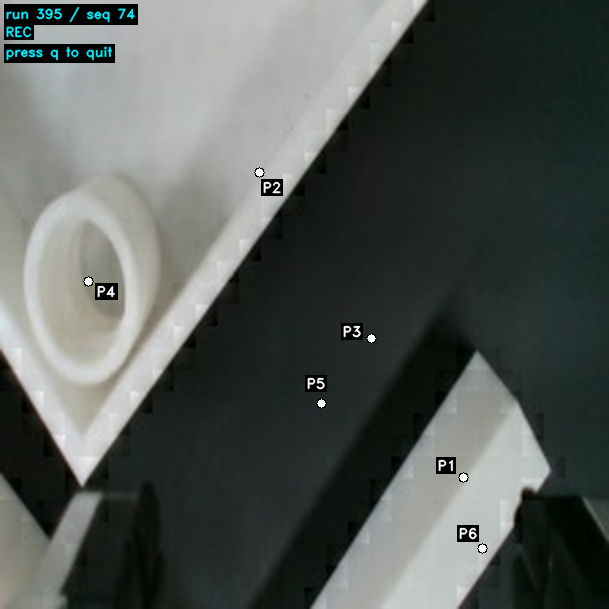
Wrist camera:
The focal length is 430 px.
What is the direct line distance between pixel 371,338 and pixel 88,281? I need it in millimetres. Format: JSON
{"estimate_mm": 104}
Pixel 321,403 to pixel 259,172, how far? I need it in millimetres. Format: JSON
{"estimate_mm": 56}
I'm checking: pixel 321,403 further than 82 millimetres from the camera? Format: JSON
{"estimate": true}
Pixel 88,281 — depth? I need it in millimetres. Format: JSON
{"estimate_mm": 154}
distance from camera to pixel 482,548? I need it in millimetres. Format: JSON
{"estimate_mm": 150}
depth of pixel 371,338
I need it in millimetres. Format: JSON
{"estimate_mm": 165}
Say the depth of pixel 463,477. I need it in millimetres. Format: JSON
{"estimate_mm": 148}
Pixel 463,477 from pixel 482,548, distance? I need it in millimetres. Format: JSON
{"estimate_mm": 16}
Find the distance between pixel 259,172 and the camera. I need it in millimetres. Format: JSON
{"estimate_mm": 152}
